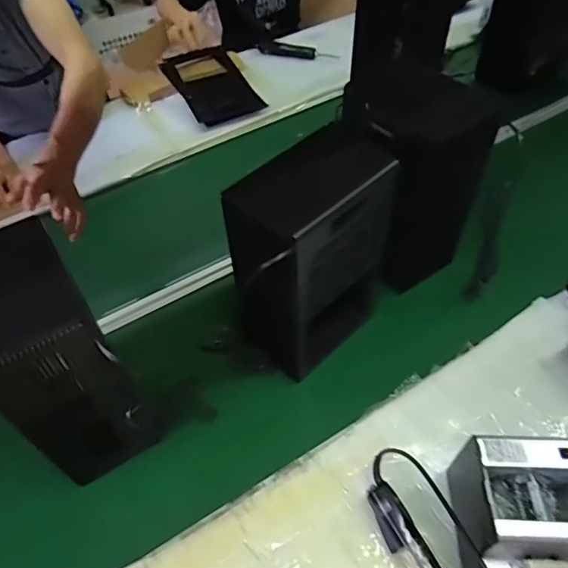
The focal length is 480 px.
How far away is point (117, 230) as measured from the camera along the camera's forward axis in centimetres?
97.2

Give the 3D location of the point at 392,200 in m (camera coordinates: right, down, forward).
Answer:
(0.156, -0.120, 0.712)

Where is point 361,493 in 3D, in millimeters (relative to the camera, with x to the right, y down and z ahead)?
(112, 304, 679)

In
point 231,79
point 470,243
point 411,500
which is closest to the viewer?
point 411,500

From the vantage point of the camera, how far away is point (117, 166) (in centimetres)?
128.2

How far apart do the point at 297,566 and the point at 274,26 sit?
1.973 meters

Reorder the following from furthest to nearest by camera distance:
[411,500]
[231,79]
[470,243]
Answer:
[231,79] → [470,243] → [411,500]

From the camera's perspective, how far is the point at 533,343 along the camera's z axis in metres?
0.839

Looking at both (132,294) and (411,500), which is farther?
(132,294)

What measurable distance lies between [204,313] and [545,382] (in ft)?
1.882

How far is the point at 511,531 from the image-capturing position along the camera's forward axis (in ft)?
1.690

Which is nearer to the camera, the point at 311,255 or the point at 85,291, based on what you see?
the point at 311,255

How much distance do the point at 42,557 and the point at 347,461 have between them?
470 millimetres

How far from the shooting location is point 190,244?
991 mm

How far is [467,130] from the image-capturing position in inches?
30.42

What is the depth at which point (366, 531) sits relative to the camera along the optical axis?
0.649 m

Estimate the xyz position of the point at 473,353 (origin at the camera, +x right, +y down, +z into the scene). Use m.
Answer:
(0.324, 0.120, 0.833)

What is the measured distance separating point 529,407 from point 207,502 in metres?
0.565

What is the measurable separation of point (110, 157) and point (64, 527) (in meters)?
0.962

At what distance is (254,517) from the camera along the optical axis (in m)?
0.658

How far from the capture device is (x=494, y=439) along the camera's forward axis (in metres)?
0.585

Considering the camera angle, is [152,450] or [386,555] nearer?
[386,555]

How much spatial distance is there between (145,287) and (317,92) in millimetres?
812
